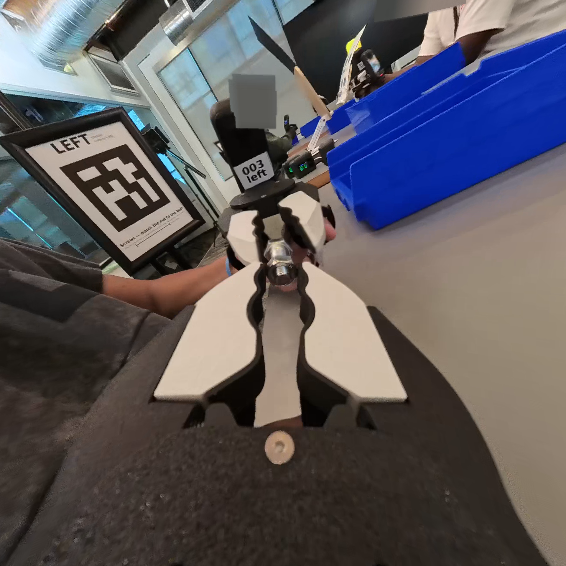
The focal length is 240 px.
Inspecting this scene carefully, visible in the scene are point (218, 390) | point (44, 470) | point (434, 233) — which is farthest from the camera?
point (434, 233)

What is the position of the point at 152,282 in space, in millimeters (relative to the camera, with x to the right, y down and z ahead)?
(-242, -1, 441)

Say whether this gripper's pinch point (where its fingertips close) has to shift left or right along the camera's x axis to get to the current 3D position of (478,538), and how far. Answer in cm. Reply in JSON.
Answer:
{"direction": "right", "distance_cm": 3.2}

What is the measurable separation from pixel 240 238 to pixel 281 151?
1848mm

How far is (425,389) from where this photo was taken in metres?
0.064

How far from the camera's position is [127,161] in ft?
1.810

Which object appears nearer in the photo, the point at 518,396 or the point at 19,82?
the point at 518,396

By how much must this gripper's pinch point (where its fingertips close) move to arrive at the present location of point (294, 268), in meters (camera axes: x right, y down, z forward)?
(0.007, 0.001, -0.012)

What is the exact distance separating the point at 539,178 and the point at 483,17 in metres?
1.007

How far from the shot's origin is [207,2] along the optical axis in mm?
3048

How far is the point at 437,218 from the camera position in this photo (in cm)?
29.6

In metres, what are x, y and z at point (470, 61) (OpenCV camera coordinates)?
(0.693, -0.818, 0.878)

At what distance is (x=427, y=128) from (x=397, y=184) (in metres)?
0.063

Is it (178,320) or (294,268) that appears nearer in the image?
(178,320)

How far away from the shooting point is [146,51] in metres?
3.751

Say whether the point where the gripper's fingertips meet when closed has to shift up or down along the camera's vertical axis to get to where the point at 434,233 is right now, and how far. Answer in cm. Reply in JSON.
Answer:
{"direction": "up", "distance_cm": 4.8}

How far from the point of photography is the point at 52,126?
0.465 metres

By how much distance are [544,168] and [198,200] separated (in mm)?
4618

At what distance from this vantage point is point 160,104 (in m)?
4.189

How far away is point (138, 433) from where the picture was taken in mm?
55

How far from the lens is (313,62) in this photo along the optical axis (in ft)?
9.770

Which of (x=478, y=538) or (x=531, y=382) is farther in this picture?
(x=531, y=382)

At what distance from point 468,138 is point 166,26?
479.8cm

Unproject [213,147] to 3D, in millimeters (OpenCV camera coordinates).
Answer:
(-1373, -2686, 4698)

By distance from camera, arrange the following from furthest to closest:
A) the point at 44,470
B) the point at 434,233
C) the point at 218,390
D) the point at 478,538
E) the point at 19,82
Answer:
the point at 19,82
the point at 434,233
the point at 44,470
the point at 218,390
the point at 478,538

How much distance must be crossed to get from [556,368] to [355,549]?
170mm

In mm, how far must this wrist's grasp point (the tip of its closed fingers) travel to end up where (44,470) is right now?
233
